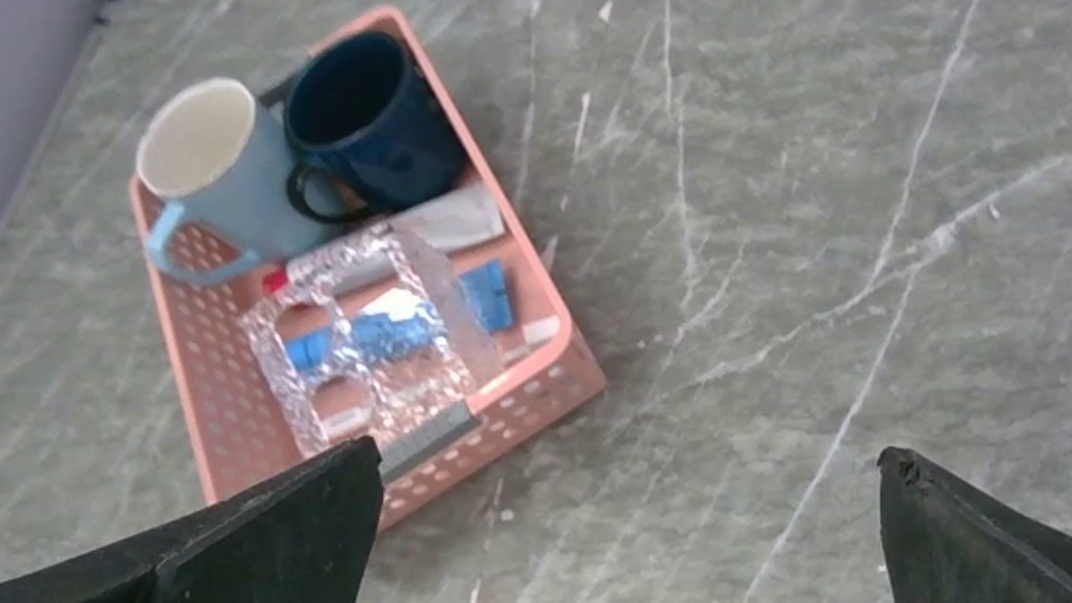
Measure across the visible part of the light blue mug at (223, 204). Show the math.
Physical size ≈ 10.8 cm
Edges: (162, 108), (261, 263)
Apparent size = √((261 − 162)² + (263 − 108)²) = 184 px
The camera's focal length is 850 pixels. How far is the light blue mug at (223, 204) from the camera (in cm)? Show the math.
Depth = focal length × physical size / apparent size = 850 × 10.8 / 184 = 49.9 cm
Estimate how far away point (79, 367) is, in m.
0.613
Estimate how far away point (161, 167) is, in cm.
50.1
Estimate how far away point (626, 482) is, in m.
0.460
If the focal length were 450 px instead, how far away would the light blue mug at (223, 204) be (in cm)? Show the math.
Depth = focal length × physical size / apparent size = 450 × 10.8 / 184 = 26.4 cm
